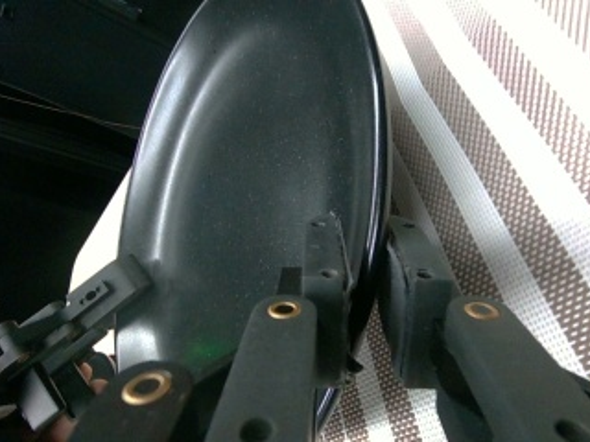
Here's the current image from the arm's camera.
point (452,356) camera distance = 6.6 centimeters
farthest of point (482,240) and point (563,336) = point (482,240)
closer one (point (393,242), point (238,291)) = point (393,242)
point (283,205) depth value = 17.5 centimeters
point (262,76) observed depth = 19.8 centimeters
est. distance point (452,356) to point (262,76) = 16.8 centimeters
